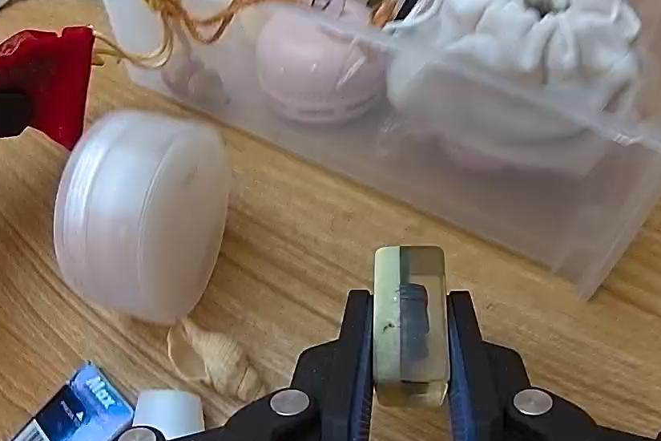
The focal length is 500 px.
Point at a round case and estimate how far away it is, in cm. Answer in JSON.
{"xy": [139, 215], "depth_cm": 11.5}
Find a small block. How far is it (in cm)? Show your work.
Location: (410, 319)
Edge pixels: (372, 326), (448, 325)
Apparent size = sqrt((448 - 372)^2 + (326 - 325)^2) = 76 px
True size ≈ 1.6 cm
Distance = focal length * true size / apparent size = 500 * 1.6 / 76 = 10.5 cm
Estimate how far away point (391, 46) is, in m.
0.139
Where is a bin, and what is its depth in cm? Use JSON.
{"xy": [619, 167], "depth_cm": 12.6}
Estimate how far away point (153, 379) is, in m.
0.138
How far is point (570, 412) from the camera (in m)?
0.072
